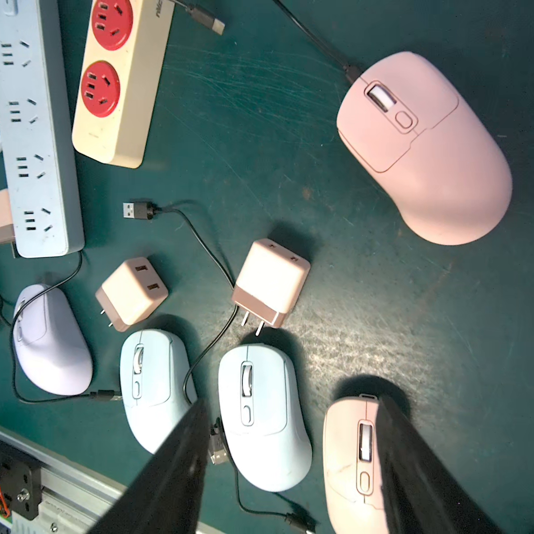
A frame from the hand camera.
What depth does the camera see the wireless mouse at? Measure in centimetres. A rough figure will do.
16 cm.

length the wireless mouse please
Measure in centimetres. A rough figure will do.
11 cm.

